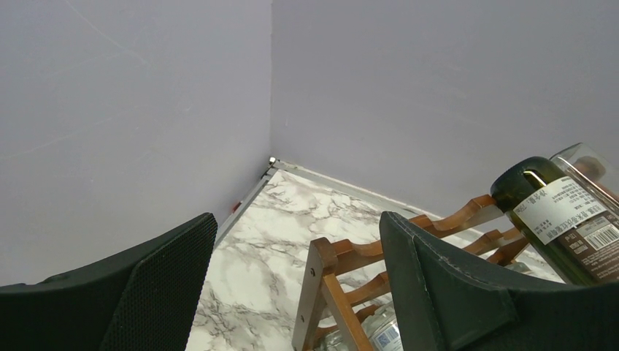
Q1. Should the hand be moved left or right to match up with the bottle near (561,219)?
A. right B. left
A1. A

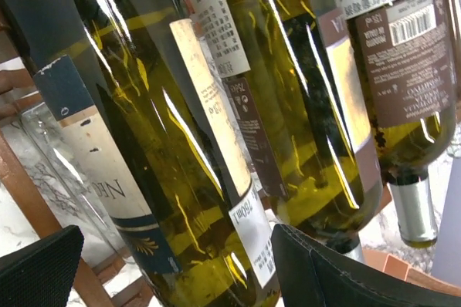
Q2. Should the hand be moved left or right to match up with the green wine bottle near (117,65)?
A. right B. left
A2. B

